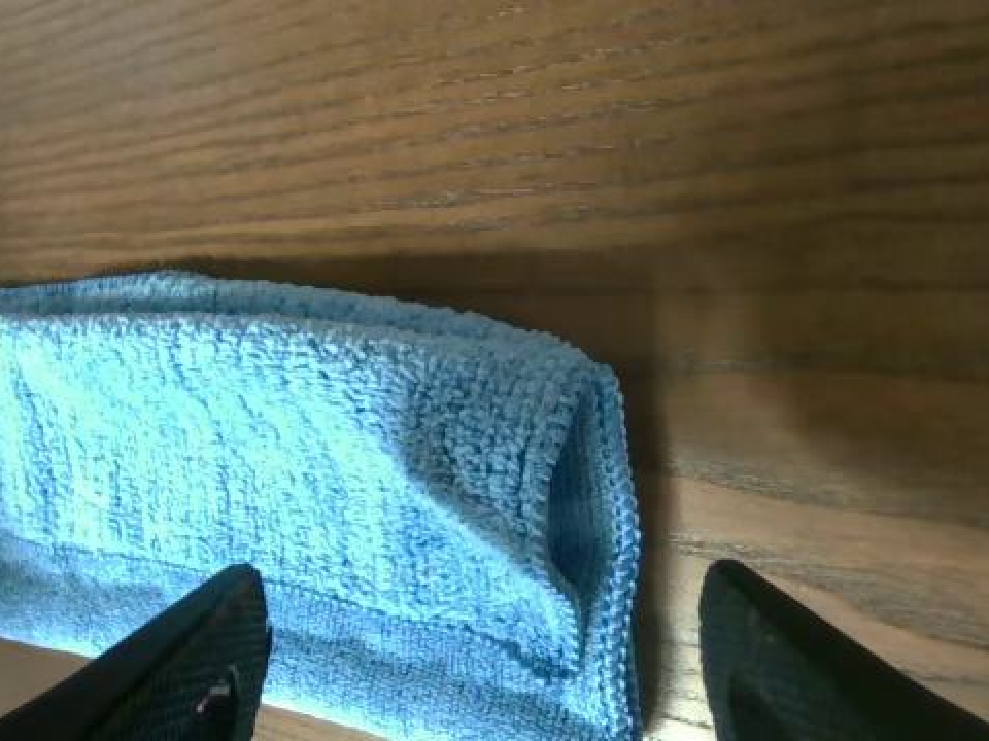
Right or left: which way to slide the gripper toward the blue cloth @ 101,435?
The lateral correction needed for the blue cloth @ 101,435 is to the left.
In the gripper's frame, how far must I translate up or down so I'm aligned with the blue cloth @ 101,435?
The gripper's vertical error to the blue cloth @ 101,435, expressed in its own frame, is 2.3 centimetres down.
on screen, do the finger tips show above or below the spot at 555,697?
In the image, the finger tips are above the spot at 555,697.
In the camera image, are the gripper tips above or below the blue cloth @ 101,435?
The gripper tips appear below the blue cloth @ 101,435 in the camera image.
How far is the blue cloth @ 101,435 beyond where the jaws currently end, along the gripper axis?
Along the gripper's pointing direction, the blue cloth @ 101,435 lies ahead of the fingertips by 8.7 centimetres.
